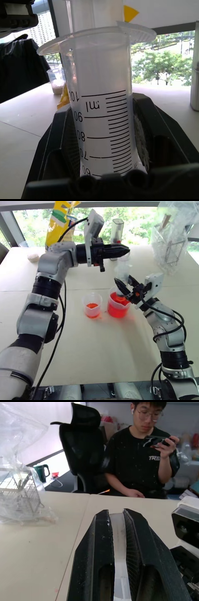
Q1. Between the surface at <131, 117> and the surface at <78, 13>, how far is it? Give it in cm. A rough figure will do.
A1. 6 cm

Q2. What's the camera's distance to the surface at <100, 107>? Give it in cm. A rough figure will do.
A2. 8 cm

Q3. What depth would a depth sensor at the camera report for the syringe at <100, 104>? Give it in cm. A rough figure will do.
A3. 8 cm

